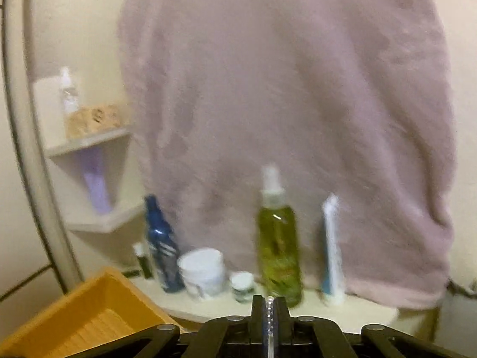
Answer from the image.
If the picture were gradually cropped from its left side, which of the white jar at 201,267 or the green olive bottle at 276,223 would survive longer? the green olive bottle
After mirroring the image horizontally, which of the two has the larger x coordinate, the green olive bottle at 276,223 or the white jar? the white jar
